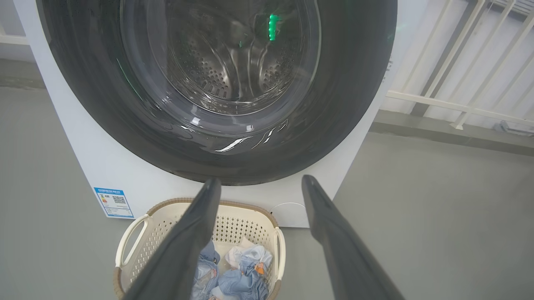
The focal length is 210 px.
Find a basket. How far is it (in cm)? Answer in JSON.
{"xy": [243, 220], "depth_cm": 49.9}
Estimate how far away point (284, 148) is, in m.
0.377
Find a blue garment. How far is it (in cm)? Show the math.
Location: (245, 286)
Edges: (218, 284), (265, 284)
Size in pixels = 265 - 218 = 47 px
Physical size ≈ 8.8 cm
Depth = focal length × physical size / size in pixels = 210 × 8.8 / 47 = 39.3 cm
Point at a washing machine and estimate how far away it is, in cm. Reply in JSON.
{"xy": [227, 90], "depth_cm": 39.7}
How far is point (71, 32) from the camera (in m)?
0.259
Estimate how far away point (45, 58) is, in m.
0.295
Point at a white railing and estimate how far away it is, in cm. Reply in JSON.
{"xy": [479, 88], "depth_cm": 118.8}
